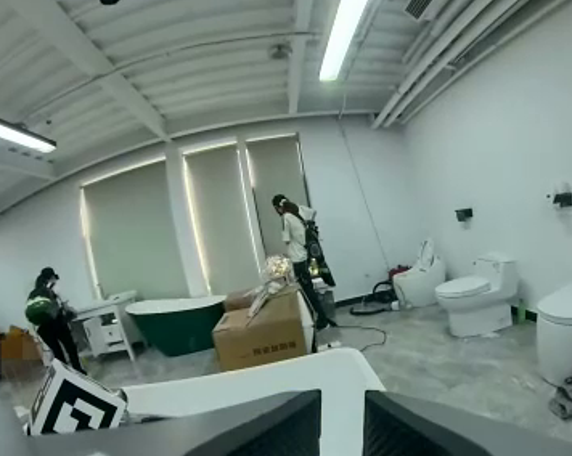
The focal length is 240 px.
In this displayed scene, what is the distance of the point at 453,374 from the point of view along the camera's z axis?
3.749 ft

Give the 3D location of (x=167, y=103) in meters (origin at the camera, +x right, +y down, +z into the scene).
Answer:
(-1.461, -1.520, 2.844)

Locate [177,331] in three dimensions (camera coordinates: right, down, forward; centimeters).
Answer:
(-127.5, 112.7, 259.4)

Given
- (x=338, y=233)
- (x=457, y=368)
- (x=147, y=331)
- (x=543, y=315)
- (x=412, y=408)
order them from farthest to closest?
(x=338, y=233) > (x=147, y=331) > (x=457, y=368) > (x=543, y=315) > (x=412, y=408)

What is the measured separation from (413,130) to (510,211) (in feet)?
6.194

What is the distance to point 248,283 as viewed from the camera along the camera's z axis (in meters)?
3.426

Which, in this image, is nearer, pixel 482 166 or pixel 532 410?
pixel 532 410

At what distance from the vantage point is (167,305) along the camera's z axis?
2.861 metres

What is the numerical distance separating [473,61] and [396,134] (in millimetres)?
1686

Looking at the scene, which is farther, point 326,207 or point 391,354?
point 326,207

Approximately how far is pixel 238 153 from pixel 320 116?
1301mm

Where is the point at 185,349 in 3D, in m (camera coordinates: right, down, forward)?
(-1.221, 1.355, 2.606)

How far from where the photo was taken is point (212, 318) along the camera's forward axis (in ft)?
8.635

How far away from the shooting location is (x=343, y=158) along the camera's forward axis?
3.445m

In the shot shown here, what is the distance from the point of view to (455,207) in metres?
2.405

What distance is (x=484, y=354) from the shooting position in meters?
1.215

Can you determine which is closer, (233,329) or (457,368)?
(457,368)

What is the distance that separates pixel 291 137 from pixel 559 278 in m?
3.601

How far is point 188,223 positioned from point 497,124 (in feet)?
12.304

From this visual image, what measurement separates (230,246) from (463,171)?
3.082m

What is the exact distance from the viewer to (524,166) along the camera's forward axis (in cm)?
142.6

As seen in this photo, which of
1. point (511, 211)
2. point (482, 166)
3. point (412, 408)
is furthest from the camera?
point (482, 166)

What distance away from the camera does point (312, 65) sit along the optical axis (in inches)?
99.17
